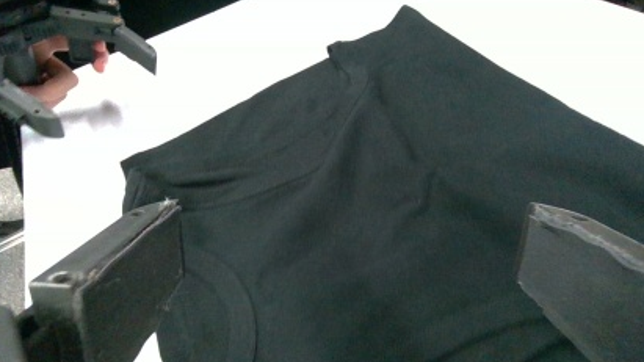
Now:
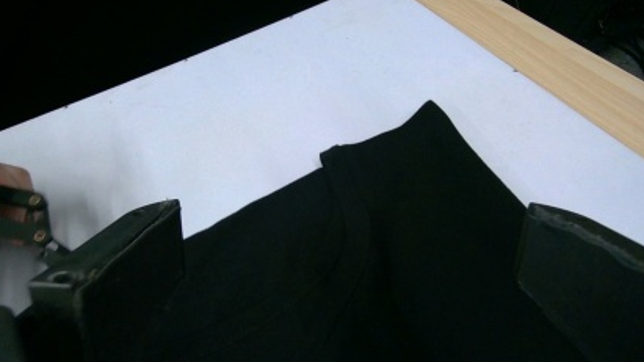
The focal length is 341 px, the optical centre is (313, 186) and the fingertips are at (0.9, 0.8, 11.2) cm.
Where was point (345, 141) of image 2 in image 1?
[345, 38]
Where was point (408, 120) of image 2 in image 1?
[391, 22]
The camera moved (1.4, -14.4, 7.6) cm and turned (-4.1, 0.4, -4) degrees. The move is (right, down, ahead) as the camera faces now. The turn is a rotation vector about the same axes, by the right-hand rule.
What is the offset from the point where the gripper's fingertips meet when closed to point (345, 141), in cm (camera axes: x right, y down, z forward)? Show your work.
In image 1: (345, 38)
Lens distortion: small
With the camera's turn undone = (345, 38) rotated by (4.1, -0.4, 4) degrees = (355, 11)
Parallax in y = 11 - 141 = -130 px
Pixels from centre = 11 - 186 = -175 px
Depth = (focal length * move down - pixels from centre * move ahead) / parallax = (341 * (-14.4) - (-175) * 7.6) / (-130) = (-4910.4 - (-1330)) / (-130) = -3580.4 / (-130) = 27.5 cm
Right of the camera = (x - centre x) * depth / focal length = (345 - 313) * 27.5 / 341 = 2.6 cm
Down from the camera = (y - centre y) * depth / focal length = (141 - 186) * 27.5 / 341 = -3.6 cm
Offset = (right, down, depth) - fingertips = (2.6, -3.6, 27.5) - (0.9, 0.8, 11.2) = (1.7, -4.4, 16.3) cm
Between the fingers? no
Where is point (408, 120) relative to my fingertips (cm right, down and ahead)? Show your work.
In image 1: (391, 22)
Lens distortion: small
With the camera's turn undone = (391, 22) rotated by (4.1, -0.4, 4) degrees = (404, -3)
Parallax in y = -3 - 120 = -123 px
Pixels from centre = -3 - 186 = -189 px
Depth = (focal length * move down - pixels from centre * move ahead) / parallax = (341 * (-14.4) - (-189) * 7.6) / (-123) = (-4910.4 - (-1436.4)) / (-123) = -3474 / (-123) = 28.2 cm
Right of the camera = (x - centre x) * depth / focal length = (408 - 313) * 28.2 / 341 = 7.9 cm
Down from the camera = (y - centre y) * depth / focal length = (120 - 186) * 28.2 / 341 = -5.5 cm
Offset = (right, down, depth) - fingertips = (7.9, -5.5, 28.2) - (0.9, 0.8, 11.2) = (7.0, -6.3, 17.0) cm
Between the fingers? no
